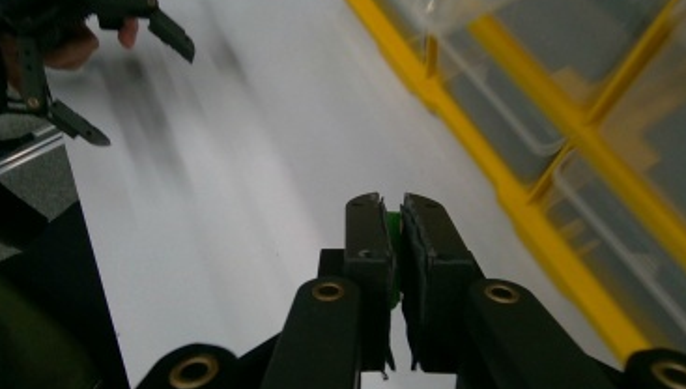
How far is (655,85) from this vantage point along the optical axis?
0.138m

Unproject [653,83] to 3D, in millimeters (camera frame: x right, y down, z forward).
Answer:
(108, -39, 138)

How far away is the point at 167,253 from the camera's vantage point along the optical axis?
316 millimetres

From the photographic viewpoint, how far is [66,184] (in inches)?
48.03

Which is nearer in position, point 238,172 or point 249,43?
point 238,172

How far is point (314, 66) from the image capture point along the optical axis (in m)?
0.364

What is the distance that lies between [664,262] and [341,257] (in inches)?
6.19

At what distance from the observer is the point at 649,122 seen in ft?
0.482

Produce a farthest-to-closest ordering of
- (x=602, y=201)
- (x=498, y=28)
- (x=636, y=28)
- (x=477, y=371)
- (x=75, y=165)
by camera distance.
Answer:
1. (x=75, y=165)
2. (x=498, y=28)
3. (x=602, y=201)
4. (x=636, y=28)
5. (x=477, y=371)

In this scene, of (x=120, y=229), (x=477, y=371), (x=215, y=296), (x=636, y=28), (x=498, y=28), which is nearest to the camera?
(x=477, y=371)

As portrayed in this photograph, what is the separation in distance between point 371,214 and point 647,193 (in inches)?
5.38

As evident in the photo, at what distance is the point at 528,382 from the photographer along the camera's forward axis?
50 millimetres

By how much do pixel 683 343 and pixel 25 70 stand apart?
41.7 centimetres

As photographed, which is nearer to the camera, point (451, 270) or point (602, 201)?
point (451, 270)

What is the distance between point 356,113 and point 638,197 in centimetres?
21.8

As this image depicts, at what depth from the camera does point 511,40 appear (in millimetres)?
199

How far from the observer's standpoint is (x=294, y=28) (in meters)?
0.384

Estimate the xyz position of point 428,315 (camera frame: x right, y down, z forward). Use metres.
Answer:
(0.016, 0.023, 0.076)

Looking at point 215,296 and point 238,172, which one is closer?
point 215,296

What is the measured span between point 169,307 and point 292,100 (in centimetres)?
19.3

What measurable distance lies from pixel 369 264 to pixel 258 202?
0.255m

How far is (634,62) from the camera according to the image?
0.137m

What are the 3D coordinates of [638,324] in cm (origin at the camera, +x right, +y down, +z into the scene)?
(16.6, 7.3, 22.2)
